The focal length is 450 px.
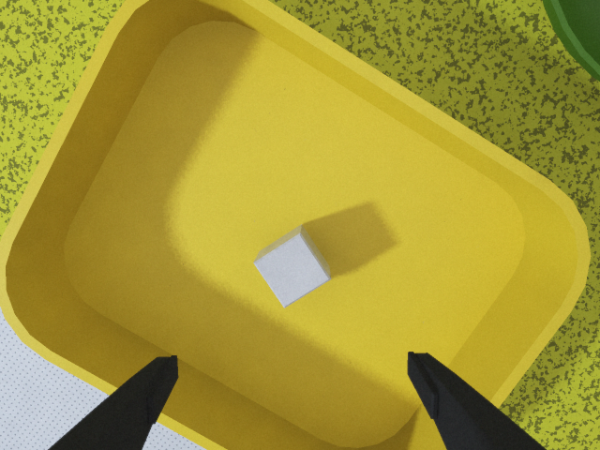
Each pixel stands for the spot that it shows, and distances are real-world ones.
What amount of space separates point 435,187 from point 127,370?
0.209 m

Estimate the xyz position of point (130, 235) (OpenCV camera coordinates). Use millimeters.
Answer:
(-106, 7, 279)

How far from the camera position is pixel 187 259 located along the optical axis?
281 millimetres

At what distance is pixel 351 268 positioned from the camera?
279mm

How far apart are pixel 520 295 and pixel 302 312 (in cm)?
13.0

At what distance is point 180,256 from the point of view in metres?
0.281

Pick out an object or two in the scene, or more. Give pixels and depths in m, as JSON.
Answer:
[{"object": "cube", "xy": [292, 266], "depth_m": 0.248}, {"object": "bin", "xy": [238, 171], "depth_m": 0.271}]

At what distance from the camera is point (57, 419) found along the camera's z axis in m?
1.222

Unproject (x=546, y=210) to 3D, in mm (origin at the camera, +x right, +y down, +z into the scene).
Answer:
(129, -8, 234)

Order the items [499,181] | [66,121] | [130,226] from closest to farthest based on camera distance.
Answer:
[66,121]
[499,181]
[130,226]

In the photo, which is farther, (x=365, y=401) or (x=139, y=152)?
(x=365, y=401)

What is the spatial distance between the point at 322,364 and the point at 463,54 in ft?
0.682

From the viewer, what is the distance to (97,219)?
0.913 ft

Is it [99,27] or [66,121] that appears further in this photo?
[99,27]

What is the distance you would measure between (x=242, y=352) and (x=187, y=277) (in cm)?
6.0

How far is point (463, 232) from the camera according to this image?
0.274 m

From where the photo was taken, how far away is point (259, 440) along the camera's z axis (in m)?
0.263

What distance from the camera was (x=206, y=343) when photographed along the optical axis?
0.290m
